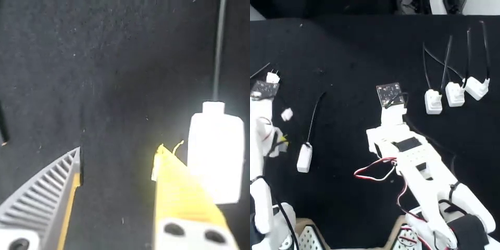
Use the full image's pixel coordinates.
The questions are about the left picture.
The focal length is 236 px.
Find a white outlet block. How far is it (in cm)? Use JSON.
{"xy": [217, 156], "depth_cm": 15.0}
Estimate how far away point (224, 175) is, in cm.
15.4
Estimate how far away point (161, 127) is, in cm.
15.1
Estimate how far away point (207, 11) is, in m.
0.132
